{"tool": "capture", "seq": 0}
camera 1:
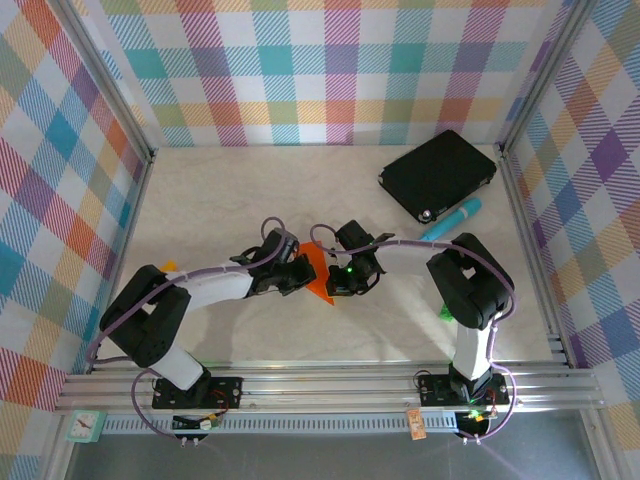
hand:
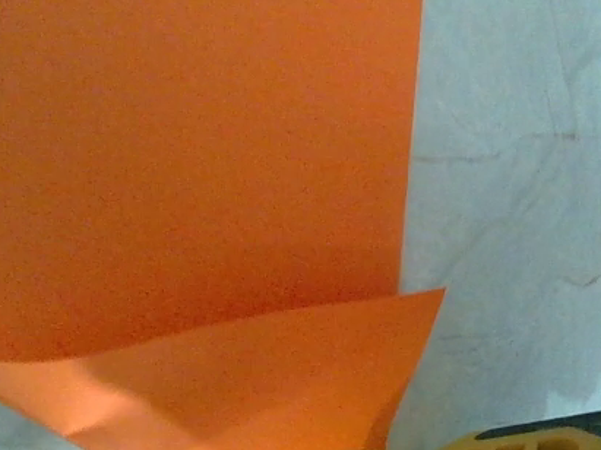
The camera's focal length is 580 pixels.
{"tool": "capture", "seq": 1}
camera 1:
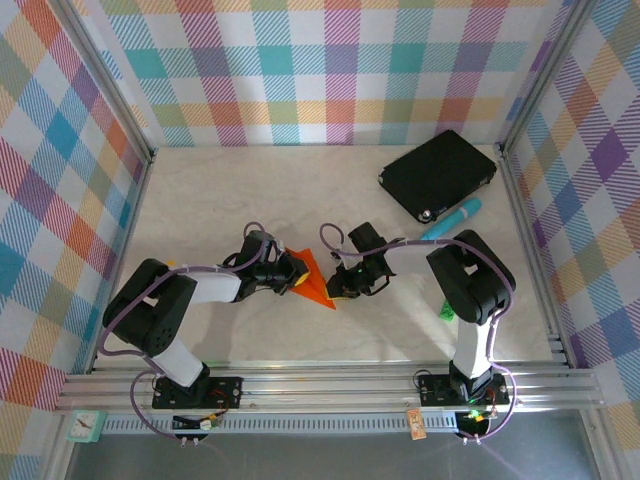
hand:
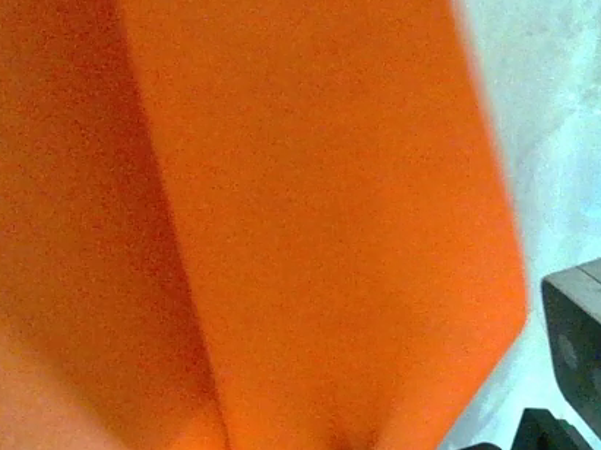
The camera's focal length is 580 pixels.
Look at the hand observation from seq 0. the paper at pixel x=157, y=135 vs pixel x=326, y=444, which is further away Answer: Pixel x=326, y=444
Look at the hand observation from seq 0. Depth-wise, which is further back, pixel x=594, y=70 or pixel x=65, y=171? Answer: Pixel x=594, y=70
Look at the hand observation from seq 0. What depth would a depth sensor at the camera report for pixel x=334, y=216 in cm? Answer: 12.5 cm
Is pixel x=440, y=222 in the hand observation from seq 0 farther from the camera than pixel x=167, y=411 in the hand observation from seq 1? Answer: Yep
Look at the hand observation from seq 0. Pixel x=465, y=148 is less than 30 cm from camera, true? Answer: Yep
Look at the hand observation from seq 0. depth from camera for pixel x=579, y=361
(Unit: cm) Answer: 19.5 cm
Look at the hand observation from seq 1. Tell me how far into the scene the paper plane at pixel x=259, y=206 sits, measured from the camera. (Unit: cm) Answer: 8.3 cm
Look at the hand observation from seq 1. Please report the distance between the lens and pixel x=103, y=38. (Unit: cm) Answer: 7.3 cm
